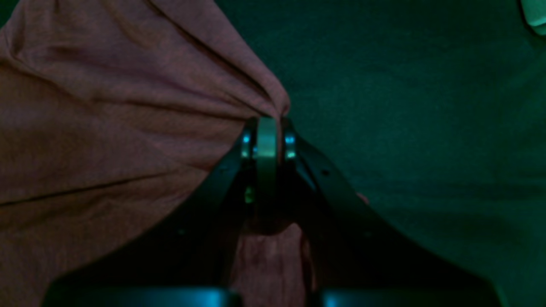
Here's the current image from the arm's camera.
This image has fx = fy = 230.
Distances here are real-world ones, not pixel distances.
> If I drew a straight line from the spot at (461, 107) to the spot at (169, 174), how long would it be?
Straight line: 20.5 cm.
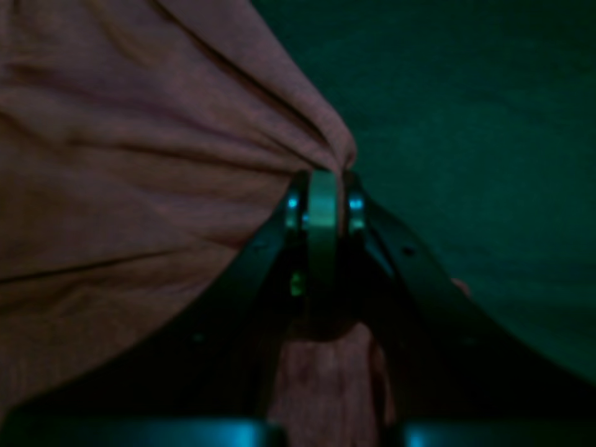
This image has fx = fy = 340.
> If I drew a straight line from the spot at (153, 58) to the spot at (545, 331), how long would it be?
Straight line: 21.6 cm.
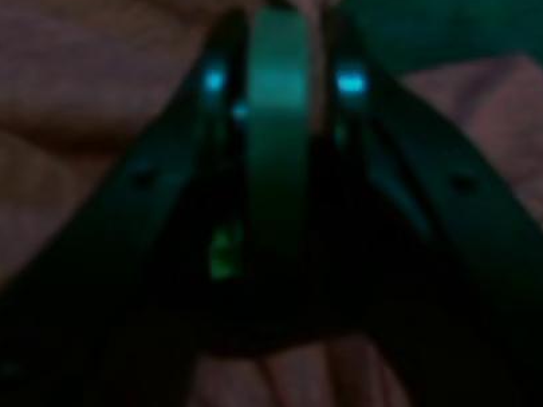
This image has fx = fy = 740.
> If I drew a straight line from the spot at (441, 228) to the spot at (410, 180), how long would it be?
Straight line: 1.0 cm.
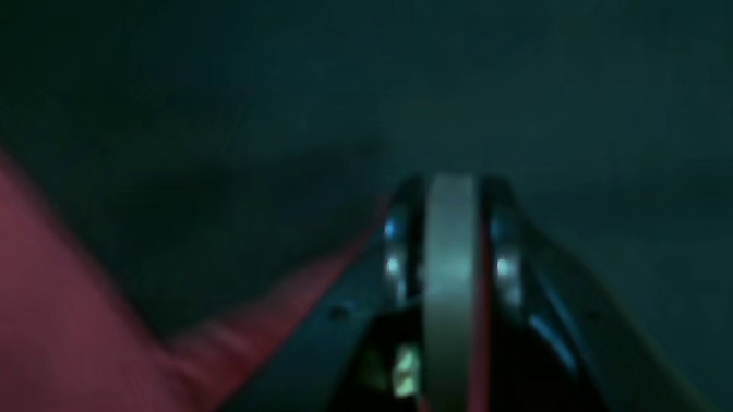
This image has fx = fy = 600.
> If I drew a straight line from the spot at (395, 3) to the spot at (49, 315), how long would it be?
Straight line: 15.0 cm.
